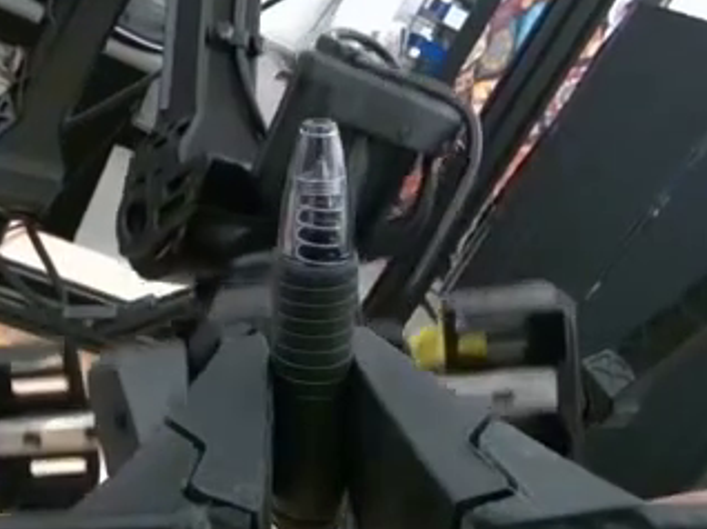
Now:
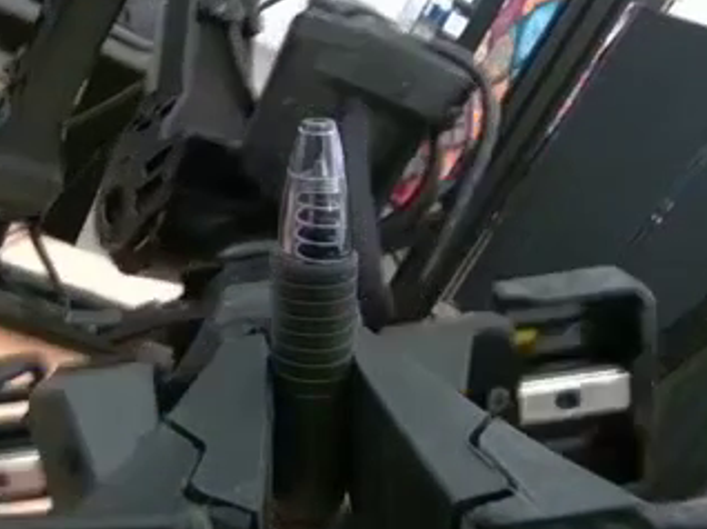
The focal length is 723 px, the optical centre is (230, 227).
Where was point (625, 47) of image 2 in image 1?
[622, 42]
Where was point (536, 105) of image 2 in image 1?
[527, 99]
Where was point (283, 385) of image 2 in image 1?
on the gripper
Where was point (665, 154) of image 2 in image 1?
[662, 148]
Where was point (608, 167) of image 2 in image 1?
[605, 161]
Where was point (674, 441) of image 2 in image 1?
[668, 433]
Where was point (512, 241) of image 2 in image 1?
[509, 236]
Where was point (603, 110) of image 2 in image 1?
[601, 104]
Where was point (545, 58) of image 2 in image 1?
[528, 62]
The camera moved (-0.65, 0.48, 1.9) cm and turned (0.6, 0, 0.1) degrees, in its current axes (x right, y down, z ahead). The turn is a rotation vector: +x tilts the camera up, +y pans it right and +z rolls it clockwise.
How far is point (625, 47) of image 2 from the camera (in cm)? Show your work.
In image 1: (622, 42)
Lens distortion: small
Corrected for the turn = (622, 42) rotated by (-0.6, 0, -0.1) degrees = (621, 49)
Shift in x = 621 - 625 = -4 px, too small to triangulate
Estimated depth: about 330.9 cm
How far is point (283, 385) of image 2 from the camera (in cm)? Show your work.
In image 1: it moves with the camera, so can't triangulate
Estimated depth: about 9.0 cm
